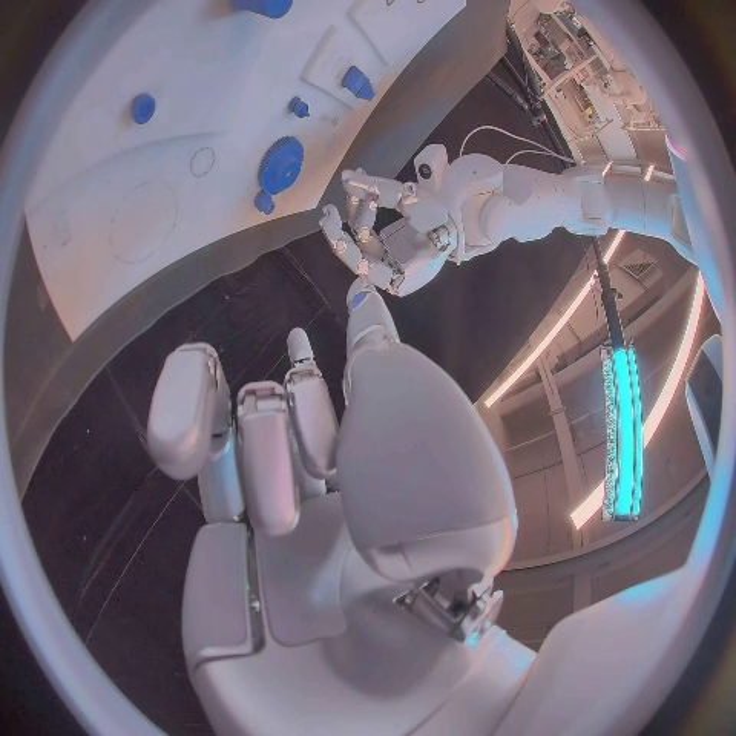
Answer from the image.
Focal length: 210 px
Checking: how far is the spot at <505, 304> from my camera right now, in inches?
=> Maybe 30.4 in.
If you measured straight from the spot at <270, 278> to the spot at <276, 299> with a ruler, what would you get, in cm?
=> Somewhere around 8.3 cm.
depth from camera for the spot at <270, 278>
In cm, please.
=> 80.8 cm or so.
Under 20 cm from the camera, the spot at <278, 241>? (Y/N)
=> N
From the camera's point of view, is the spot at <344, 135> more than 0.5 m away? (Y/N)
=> N
